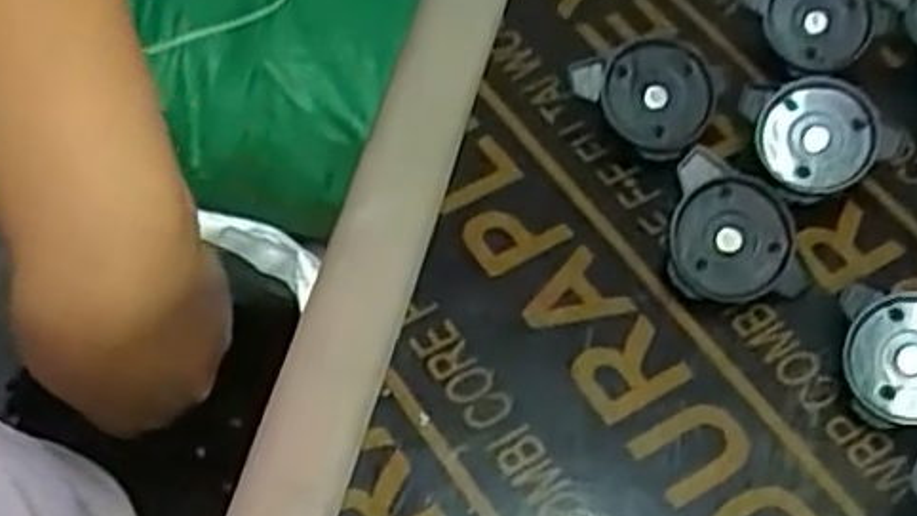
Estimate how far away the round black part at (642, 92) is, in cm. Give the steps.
Edge pixels: (569, 85), (716, 85)
True size ≈ 5.6 cm
Size in the image = 716 - 569 = 147 px
Focal length ≈ 1100 px
Distance = focal length · true size / size in the image = 1100 · 5.6 / 147 = 41.9 cm
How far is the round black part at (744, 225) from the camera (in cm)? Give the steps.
Edge pixels: (706, 148), (706, 302)
True size ≈ 5.4 cm
Size in the image = 302 - 148 = 154 px
Distance = focal length · true size / size in the image = 1100 · 5.4 / 154 = 38.6 cm
